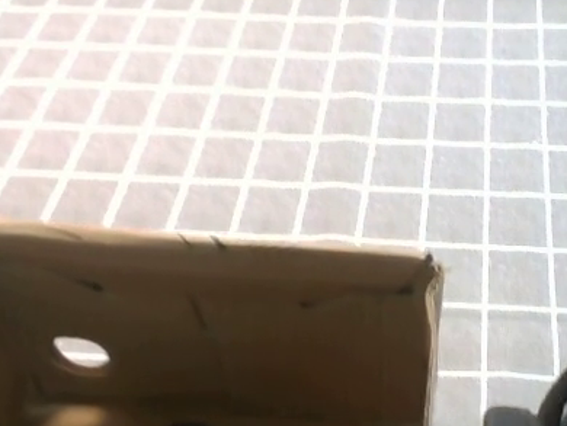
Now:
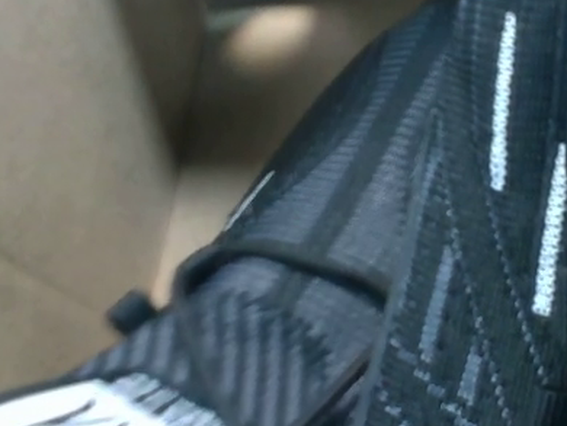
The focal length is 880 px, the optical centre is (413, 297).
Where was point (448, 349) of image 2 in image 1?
out of view
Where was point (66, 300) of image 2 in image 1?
out of view
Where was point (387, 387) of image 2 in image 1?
out of view
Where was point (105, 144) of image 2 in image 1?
out of view
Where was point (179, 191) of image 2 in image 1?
out of view
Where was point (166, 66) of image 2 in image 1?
out of view
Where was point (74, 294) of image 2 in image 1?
out of view
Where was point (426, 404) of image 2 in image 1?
out of view
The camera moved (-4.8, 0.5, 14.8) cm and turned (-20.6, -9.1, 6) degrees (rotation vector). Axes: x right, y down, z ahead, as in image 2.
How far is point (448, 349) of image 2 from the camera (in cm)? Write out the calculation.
In image 1: out of view, so can't triangulate
Estimated depth ~ 13.5 cm
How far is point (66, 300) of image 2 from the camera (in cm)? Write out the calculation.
In image 1: out of view, so can't triangulate
Estimated depth ~ 23.1 cm
